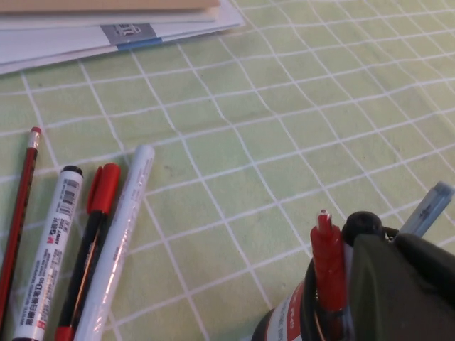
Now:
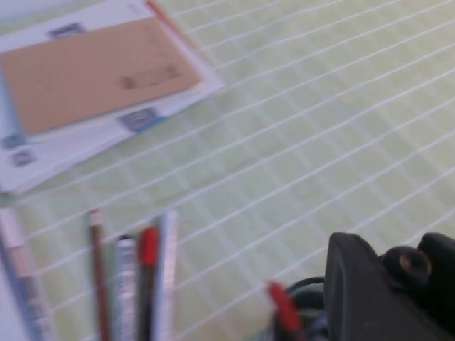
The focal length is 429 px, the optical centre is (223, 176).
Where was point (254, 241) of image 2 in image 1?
[255, 208]
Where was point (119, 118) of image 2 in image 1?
[102, 27]
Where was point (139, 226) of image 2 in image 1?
[96, 162]
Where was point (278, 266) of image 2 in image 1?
[283, 245]
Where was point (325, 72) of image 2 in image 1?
[361, 41]
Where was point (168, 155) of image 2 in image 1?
[156, 87]
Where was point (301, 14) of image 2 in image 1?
out of view
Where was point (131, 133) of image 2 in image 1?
[113, 48]
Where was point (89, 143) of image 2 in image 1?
[53, 47]
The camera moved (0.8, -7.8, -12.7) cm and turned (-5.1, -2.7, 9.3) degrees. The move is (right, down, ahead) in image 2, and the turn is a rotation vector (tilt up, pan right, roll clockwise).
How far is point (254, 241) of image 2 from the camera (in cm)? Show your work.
In image 1: (255, 208)
Lens distortion: small
Corrected for the turn = (255, 208) rotated by (5.1, 2.7, -9.3) degrees = (277, 163)
Disparity in y = 163 − 241 = -78 px
Pixels from centre = 163 − 176 = -13 px
Depth = (focal length × move down − pixels from centre × move ahead) / disparity = (429 × (-7.8) − (-13) × (-12.7)) / (-78) = (-3346.2 − 165.1) / (-78) = -3511.3 / (-78) = 45.0 cm
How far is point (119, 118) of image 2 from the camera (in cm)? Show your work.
In image 1: (102, 27)
Lens distortion: small
Corrected for the turn = (102, 27) rotated by (5.1, 2.7, -9.3) degrees = (94, 6)
Disparity in y = 6 − 118 = -112 px
Pixels from centre = 6 − 176 = -170 px
Depth = (focal length × move down − pixels from centre × move ahead) / disparity = (429 × (-7.8) − (-170) × (-12.7)) / (-112) = (-3346.2 − 2159) / (-112) = -5505.2 / (-112) = 49.2 cm
